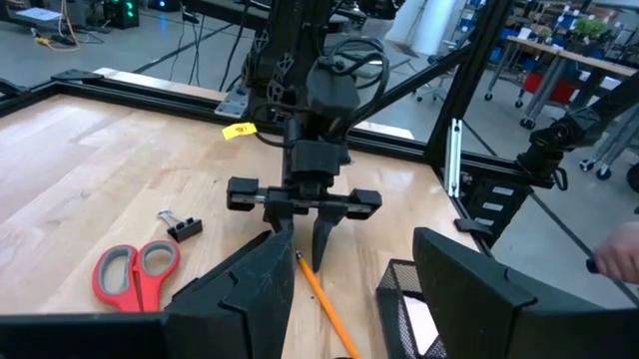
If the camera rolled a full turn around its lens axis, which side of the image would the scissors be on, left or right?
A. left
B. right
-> A
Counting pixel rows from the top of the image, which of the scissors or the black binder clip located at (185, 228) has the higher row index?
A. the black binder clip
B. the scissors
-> B
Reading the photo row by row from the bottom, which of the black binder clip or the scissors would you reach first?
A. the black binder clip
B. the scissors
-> B
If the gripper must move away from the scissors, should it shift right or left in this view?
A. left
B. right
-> B
